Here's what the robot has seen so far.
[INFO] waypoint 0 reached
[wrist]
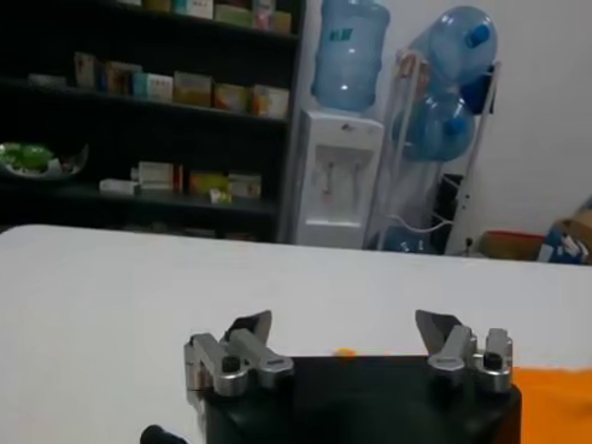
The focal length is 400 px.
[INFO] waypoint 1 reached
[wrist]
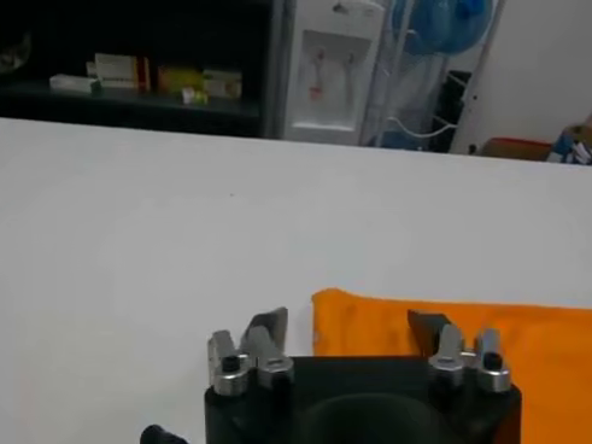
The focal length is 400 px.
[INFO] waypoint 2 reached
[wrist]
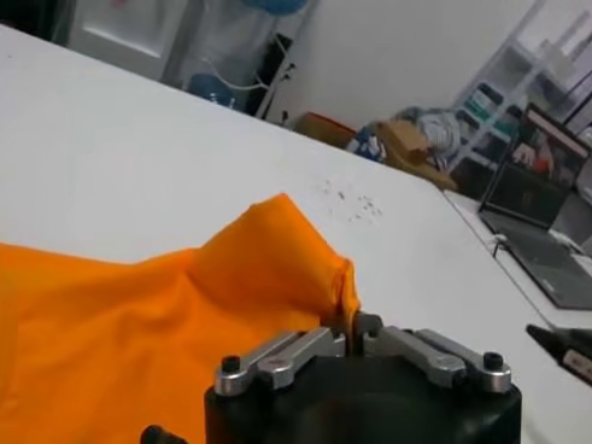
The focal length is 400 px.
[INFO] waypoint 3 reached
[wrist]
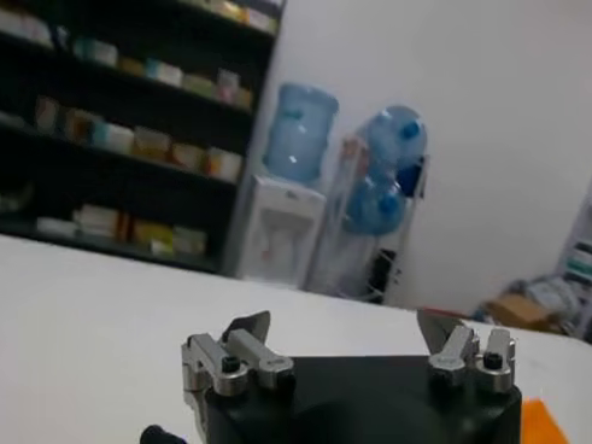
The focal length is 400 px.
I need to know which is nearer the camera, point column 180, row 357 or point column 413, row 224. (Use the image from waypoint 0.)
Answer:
That would be point column 180, row 357.
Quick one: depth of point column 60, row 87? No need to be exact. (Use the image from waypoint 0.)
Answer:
I'd say 5 feet.
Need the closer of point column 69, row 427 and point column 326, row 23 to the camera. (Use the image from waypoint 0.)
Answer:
I'd say point column 69, row 427.
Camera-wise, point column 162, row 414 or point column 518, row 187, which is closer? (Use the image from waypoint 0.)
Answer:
Point column 162, row 414.
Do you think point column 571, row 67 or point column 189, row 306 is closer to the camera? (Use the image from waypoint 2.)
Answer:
It looks like point column 189, row 306 is nearer.
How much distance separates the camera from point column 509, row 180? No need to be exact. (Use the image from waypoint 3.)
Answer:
Depth: 7 feet.
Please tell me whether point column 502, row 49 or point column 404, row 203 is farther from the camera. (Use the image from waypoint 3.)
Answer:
Farther: point column 502, row 49
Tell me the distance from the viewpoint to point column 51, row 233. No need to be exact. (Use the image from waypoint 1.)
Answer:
1 foot, roughly.
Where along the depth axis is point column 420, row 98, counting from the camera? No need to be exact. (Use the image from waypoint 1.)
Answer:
I'd estimate 6 feet.
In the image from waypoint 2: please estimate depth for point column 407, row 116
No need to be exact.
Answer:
Close to 8 feet.
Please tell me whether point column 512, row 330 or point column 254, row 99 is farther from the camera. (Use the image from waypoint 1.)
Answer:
Probably point column 254, row 99.
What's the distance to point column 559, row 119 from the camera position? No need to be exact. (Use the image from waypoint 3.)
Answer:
Depth: 7 feet.
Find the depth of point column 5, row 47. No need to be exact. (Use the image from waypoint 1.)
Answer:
Around 5 feet.
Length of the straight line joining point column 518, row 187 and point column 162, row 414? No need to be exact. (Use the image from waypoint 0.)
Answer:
7 feet or so.
